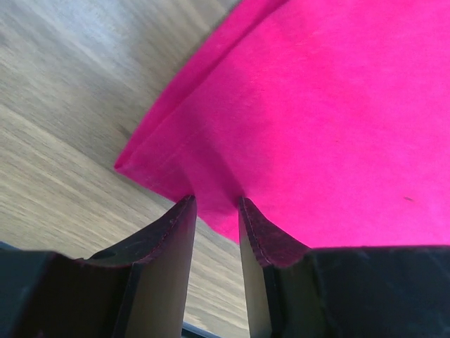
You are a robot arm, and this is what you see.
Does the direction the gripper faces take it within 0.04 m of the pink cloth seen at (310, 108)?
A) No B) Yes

A

